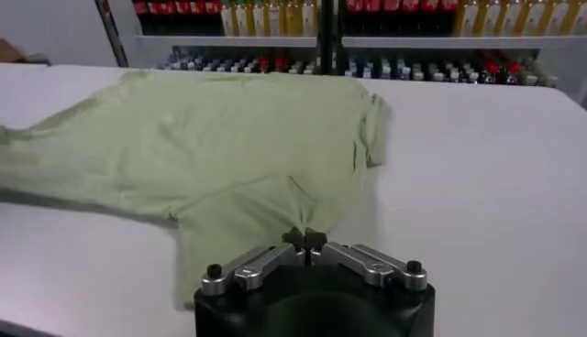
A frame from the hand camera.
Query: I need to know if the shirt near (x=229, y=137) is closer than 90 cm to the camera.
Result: yes
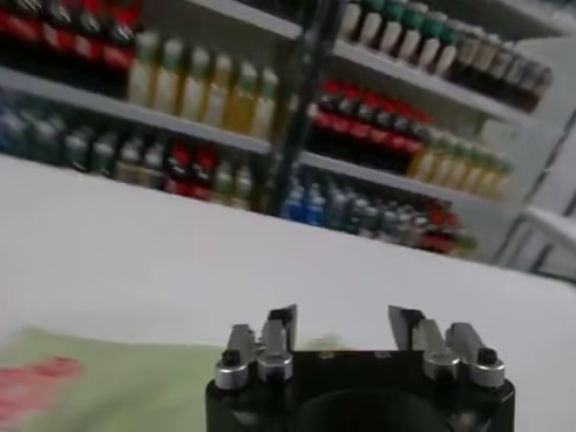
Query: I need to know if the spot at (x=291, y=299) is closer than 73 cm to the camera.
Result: yes
